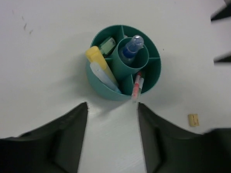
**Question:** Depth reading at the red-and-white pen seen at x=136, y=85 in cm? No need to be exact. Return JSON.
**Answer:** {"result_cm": 27}

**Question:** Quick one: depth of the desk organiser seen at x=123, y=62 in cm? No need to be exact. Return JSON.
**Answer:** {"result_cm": 27}

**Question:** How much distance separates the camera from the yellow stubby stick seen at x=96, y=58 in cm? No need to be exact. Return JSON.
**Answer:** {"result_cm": 25}

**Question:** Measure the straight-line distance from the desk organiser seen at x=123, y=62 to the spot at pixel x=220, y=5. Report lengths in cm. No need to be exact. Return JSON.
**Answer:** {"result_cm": 59}

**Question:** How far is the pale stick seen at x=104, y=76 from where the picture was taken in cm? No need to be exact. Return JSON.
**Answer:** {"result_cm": 26}

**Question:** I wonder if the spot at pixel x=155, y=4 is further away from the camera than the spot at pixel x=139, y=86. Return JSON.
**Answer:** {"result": true}

